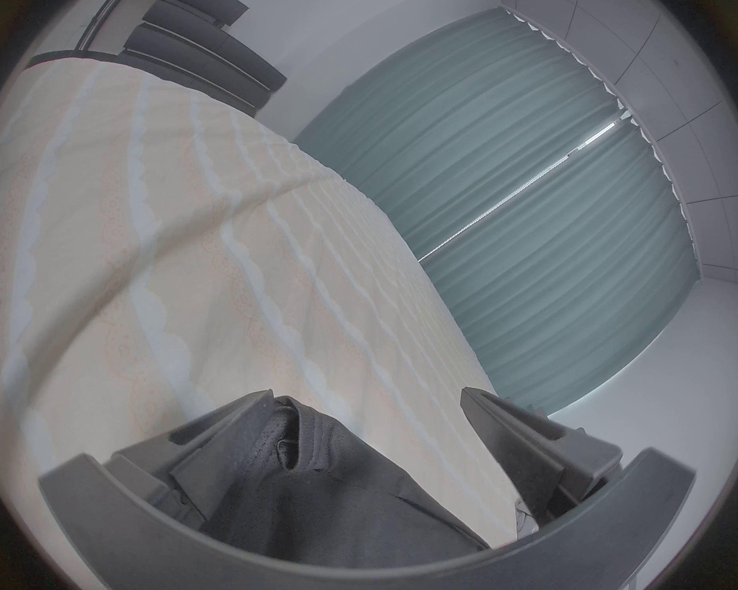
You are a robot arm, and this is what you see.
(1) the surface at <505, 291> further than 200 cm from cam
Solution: No
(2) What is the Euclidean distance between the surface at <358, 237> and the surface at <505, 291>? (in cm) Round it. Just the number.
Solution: 125
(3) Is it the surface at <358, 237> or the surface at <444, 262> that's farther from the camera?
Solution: surface at <444, 262>
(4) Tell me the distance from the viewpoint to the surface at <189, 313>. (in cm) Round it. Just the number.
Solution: 8
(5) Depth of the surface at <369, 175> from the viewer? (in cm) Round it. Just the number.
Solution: 142
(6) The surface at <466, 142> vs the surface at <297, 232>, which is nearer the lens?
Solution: surface at <297, 232>
